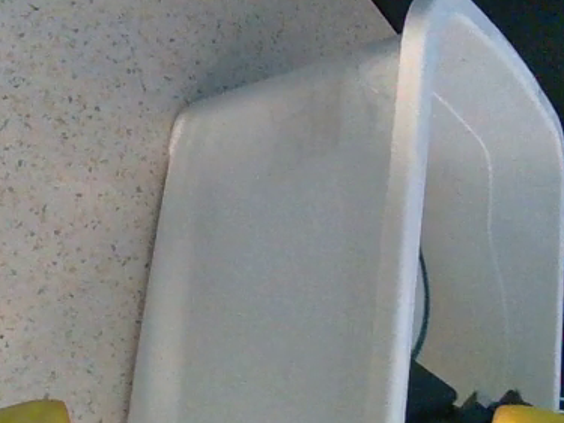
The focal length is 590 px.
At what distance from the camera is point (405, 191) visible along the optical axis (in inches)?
8.85

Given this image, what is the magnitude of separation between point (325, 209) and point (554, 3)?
39.3 cm

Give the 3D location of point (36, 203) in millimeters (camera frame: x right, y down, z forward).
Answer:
(-124, -4, 293)

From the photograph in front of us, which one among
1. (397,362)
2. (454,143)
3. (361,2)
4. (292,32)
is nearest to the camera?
(397,362)

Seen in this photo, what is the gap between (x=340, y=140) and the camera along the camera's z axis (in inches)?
10.32

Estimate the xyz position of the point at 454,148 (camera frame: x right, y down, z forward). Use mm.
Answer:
(125, -46, 427)

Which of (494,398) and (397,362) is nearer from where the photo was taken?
(397,362)

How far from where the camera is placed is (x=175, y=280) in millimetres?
325

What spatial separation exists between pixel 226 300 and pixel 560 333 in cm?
23.2

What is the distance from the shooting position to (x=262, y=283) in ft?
0.91

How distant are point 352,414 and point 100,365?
16.0 centimetres

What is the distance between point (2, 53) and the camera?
28.1 cm

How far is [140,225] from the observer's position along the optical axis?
344mm

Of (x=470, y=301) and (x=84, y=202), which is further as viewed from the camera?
(x=470, y=301)

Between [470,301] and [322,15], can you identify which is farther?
[322,15]

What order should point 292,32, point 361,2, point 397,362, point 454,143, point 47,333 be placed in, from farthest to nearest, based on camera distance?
point 361,2 → point 292,32 → point 454,143 → point 47,333 → point 397,362

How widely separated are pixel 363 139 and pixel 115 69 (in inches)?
6.32

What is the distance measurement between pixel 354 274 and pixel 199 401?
11.2 cm

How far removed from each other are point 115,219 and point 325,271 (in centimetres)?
14.0

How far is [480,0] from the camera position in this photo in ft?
1.77

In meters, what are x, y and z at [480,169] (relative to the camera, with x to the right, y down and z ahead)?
(0.143, -0.030, 0.425)

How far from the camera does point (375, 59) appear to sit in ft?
0.85

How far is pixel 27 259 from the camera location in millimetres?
289
